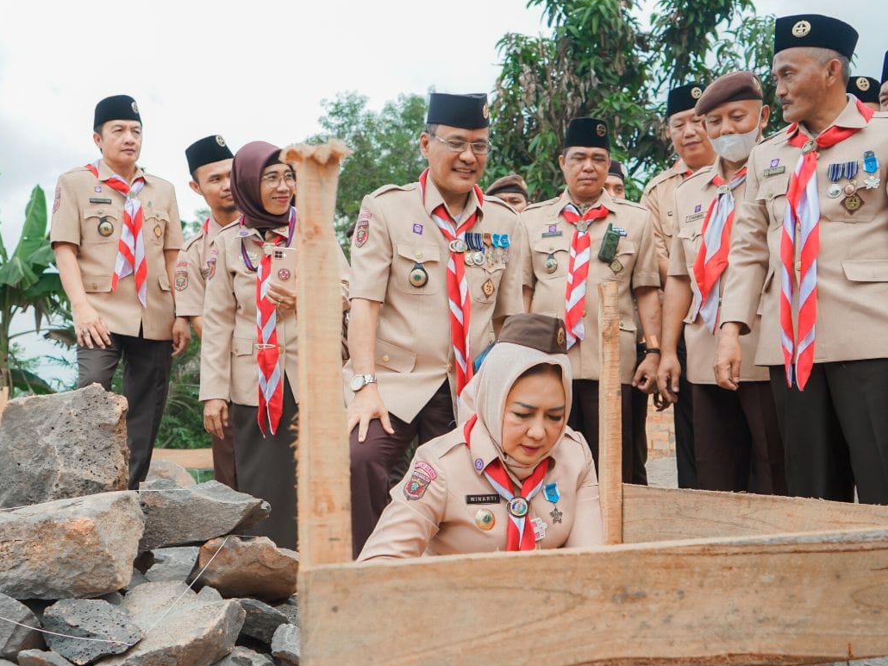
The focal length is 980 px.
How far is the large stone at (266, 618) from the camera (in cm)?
344.9
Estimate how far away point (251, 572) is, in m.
3.516
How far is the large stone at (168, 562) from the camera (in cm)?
371.3
